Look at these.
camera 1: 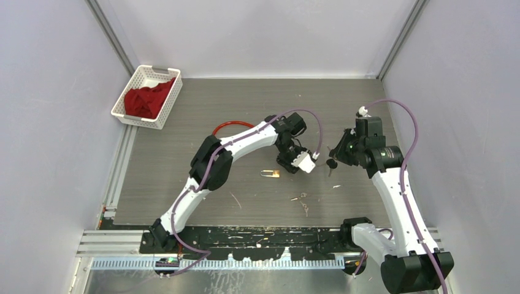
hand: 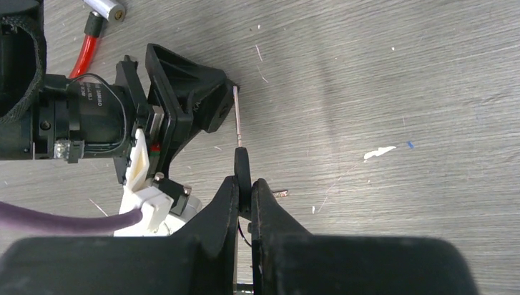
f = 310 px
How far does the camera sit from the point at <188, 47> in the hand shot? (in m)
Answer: roughly 0.332 m
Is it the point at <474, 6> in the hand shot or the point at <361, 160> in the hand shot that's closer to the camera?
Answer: the point at <474, 6> in the hand shot
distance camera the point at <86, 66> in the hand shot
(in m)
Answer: roughly 0.382 m
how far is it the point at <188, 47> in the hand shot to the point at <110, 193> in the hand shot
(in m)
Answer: roughly 0.241 m
